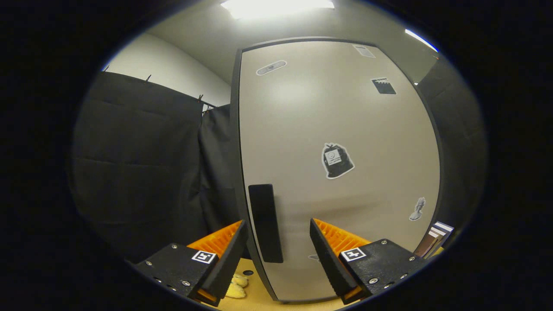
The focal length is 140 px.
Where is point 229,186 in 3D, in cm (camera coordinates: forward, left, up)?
(48.4, 18.5, -10.5)

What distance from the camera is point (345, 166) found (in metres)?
0.168

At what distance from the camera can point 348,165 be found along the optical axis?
16.6 centimetres

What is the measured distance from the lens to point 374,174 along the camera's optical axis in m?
0.155

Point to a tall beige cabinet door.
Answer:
(337, 172)

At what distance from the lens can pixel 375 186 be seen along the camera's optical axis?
0.152 m

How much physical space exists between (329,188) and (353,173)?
38mm

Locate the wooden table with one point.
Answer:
[302, 304]

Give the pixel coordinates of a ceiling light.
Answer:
(276, 6)

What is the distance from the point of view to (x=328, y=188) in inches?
6.68

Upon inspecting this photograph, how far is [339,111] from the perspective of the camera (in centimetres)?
17.8

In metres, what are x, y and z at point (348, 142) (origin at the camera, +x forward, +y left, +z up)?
(0.170, -0.088, 0.028)

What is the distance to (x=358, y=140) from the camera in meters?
0.166

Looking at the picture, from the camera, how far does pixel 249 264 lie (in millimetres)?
279
